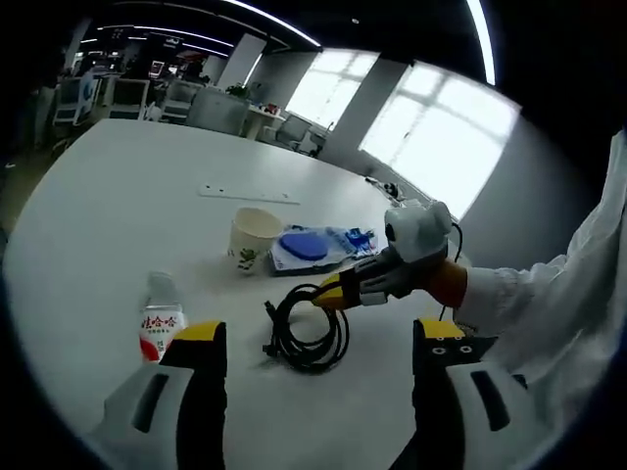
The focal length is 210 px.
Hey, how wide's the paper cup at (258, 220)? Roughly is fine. 6 centimetres
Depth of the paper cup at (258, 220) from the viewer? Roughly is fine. 29 centimetres
